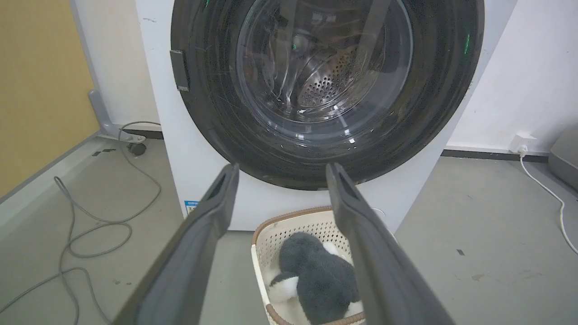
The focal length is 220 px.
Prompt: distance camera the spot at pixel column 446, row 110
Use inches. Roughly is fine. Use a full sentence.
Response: Relative to the camera, the spot at pixel column 446, row 110 sits at a depth of 15 in.

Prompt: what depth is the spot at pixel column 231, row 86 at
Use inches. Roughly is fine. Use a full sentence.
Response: The spot at pixel column 231, row 86 appears at a camera distance of 16 in.

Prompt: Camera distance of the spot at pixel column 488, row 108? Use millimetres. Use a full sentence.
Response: The spot at pixel column 488, row 108 lies at roughly 1001 mm from the camera.

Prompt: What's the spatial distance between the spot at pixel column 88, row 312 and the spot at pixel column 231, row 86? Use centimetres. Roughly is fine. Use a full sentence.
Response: The spot at pixel column 231, row 86 lies at a distance from the spot at pixel column 88, row 312 of about 58 cm.

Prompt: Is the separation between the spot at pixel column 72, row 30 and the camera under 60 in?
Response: Yes.

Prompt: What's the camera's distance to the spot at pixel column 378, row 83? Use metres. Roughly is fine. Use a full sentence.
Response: The camera sees the spot at pixel column 378, row 83 at a depth of 0.44 m.

